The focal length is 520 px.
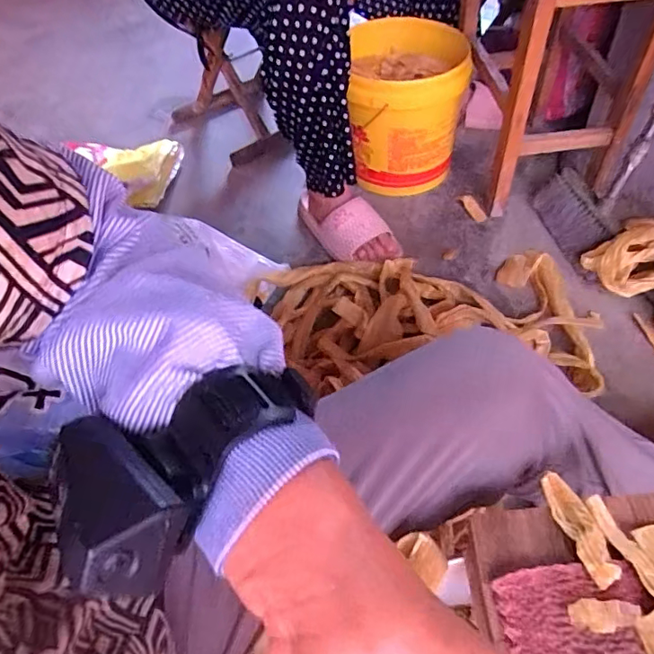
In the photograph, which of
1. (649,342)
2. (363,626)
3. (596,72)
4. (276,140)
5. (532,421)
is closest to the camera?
(363,626)

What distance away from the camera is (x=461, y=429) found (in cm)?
34.5

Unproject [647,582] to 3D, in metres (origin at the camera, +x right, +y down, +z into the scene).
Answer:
(0.184, 0.146, 0.289)

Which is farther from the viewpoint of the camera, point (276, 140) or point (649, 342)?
point (276, 140)

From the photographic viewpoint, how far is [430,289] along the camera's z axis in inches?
33.11

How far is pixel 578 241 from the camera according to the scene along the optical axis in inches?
34.79

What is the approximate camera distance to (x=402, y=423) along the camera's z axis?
0.361 meters

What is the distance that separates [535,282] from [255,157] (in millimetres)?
632

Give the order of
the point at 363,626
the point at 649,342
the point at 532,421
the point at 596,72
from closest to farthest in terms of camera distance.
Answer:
the point at 363,626 → the point at 532,421 → the point at 649,342 → the point at 596,72

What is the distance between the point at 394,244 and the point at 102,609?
71.3 centimetres

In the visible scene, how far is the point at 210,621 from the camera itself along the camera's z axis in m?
0.351

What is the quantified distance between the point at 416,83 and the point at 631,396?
59.4 cm

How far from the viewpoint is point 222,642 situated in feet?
1.134

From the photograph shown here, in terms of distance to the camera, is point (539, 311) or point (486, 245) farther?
point (486, 245)

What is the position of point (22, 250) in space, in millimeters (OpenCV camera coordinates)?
(-117, -30, 209)

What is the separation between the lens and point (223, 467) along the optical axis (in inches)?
7.51

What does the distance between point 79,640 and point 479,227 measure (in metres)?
0.860

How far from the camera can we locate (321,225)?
0.943 m

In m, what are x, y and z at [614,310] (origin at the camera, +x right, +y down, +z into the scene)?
(0.460, -0.026, 0.794)

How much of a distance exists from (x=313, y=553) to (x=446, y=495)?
0.227m

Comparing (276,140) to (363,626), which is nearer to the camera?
(363,626)

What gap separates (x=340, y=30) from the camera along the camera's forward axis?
0.685 m

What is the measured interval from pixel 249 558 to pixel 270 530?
0.049 feet
